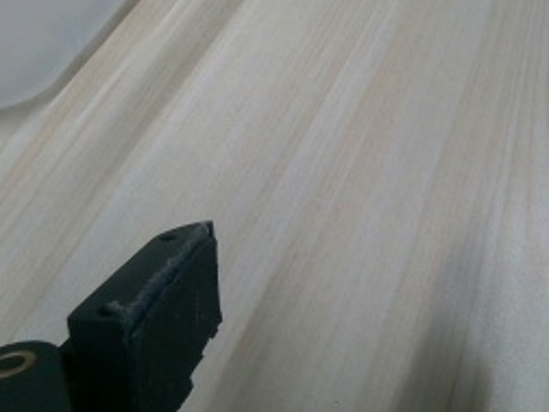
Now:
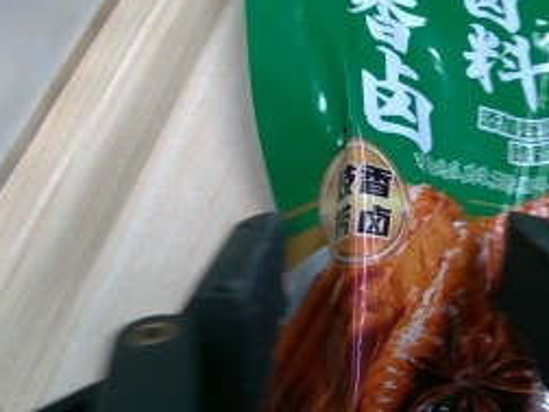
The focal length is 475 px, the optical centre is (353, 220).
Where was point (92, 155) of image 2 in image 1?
[148, 62]
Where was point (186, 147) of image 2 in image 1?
[223, 66]
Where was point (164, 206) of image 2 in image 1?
[200, 106]
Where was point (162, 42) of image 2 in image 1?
out of view
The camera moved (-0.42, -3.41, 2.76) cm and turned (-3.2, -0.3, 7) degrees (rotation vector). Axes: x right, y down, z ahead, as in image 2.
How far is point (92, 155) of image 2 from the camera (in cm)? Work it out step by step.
Same point in image 1: (148, 62)
Lens distortion: small
With the camera's turn undone = (148, 62) rotated by (3.2, 0.3, -7) degrees = (127, 59)
Shift in y = 59 − 155 = -96 px
Pixels from centre = 59 − 220 = -161 px
Depth = (focal length × move down − pixels from centre × move ahead) ÷ shift = (475 × (-3.41) − (-161) × 2.76) ÷ (-96) = (-1619.75 − (-444.36)) ÷ (-96) = -1175.39 ÷ (-96) = 12.2 cm
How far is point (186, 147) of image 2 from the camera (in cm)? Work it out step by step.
Same point in image 1: (223, 66)
Lens distortion: small
With the camera's turn undone = (223, 66) rotated by (3.2, 0.3, -7) degrees = (203, 54)
Shift in y = 54 − 147 = -93 px
Pixels from centre = 54 − 220 = -166 px
Depth = (focal length × move down − pixels from centre × move ahead) ÷ shift = (475 × (-3.41) − (-166) × 2.76) ÷ (-93) = (-1619.75 − (-458.16)) ÷ (-93) = -1161.59 ÷ (-93) = 12.5 cm
